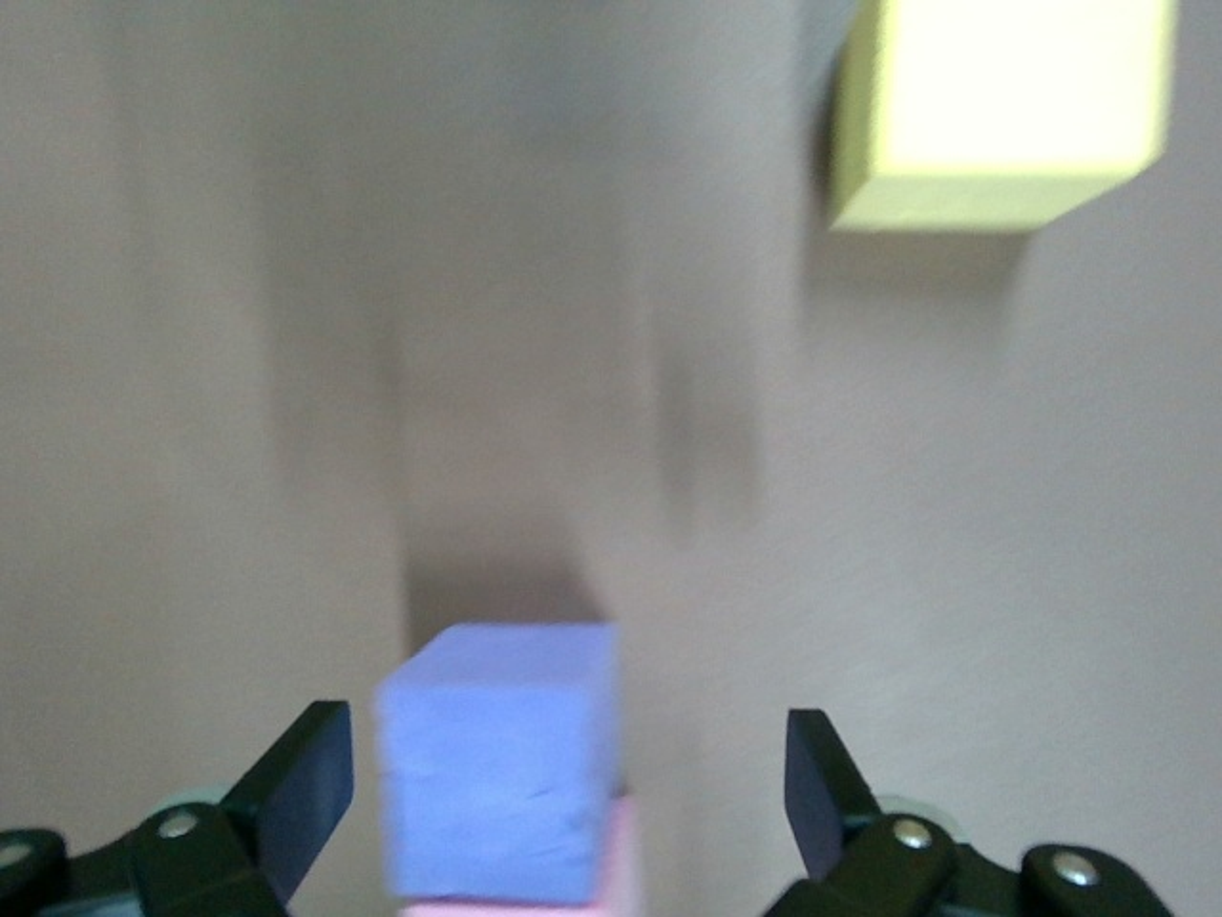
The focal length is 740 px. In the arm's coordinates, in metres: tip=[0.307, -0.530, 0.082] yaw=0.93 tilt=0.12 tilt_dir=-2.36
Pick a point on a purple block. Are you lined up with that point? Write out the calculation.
Purple block: at (501, 778)
Going straight down, the gripper lands at: (590, 699)
Error right in the picture ≈ -0.023 m
Error up in the picture ≈ -0.020 m
Picture right, in the arm's axes = (cos(yaw), sin(yaw)) = (cos(0.93), sin(0.93)) = (0.598, 0.802)
Picture up, in the arm's axes = (-sin(yaw), cos(yaw)) = (-0.802, 0.598)
Move = error right * picture right + error up * picture up = -0.023 * (0.598, 0.802) + (-0.020) * (-0.802, 0.598) = (0.002, -0.030) m
Goal = tip + move = (0.307, -0.530) + (0.002, -0.030) = (0.309, -0.560) m
Distance to move = sqrt(0.002^2 + (-0.030)^2) = 0.030 m
Lined up (within 0.02 m)? 0.030 >= 0.02, so no
